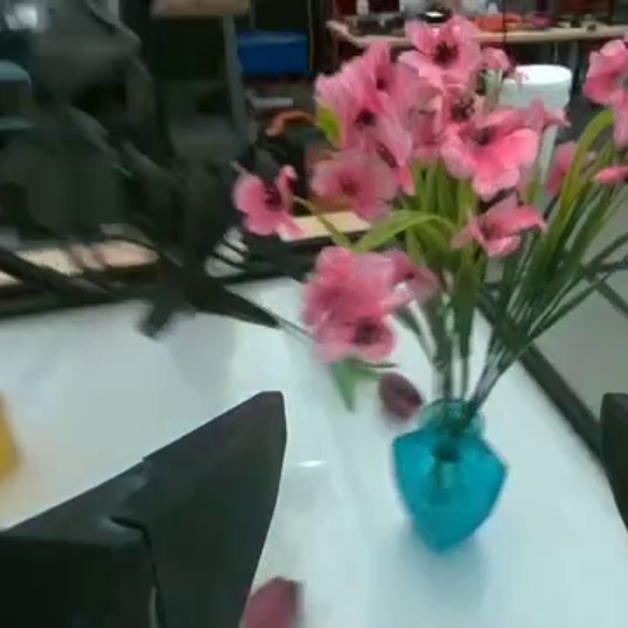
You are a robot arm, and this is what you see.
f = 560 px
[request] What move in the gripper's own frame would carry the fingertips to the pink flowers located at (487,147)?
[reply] 26 mm right / 40 mm up / 135 mm forward.
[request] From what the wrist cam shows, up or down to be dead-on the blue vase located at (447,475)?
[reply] Down.
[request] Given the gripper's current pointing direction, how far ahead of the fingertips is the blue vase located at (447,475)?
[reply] 245 mm.
